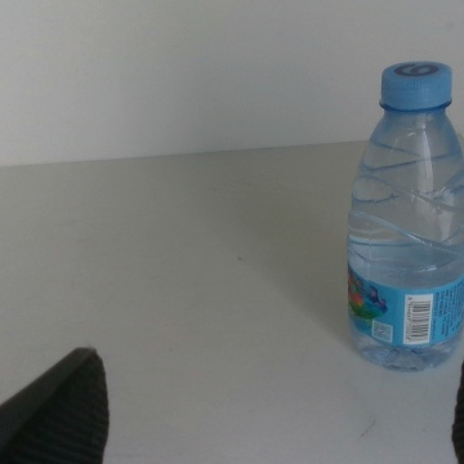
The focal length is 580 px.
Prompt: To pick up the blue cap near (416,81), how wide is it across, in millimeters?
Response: 30 millimeters.

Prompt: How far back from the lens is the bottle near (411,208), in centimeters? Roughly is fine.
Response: 29 centimeters.

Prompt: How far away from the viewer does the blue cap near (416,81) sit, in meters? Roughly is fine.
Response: 0.26 meters.

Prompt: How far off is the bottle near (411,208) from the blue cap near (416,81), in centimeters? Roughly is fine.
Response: 6 centimeters.

